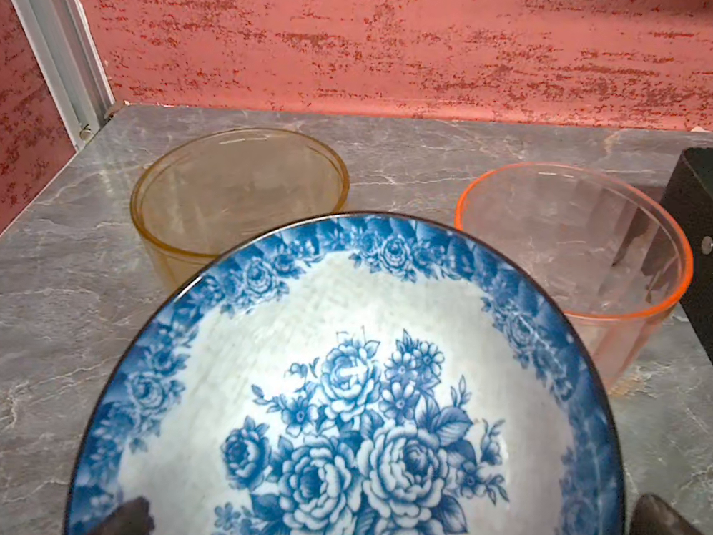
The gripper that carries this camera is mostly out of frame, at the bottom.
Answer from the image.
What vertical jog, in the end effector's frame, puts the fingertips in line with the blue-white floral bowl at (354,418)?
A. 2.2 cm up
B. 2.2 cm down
B.
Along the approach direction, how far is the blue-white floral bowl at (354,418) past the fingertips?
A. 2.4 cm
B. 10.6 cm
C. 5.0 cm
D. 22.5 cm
C.
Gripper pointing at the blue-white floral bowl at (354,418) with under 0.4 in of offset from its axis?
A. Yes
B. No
B.
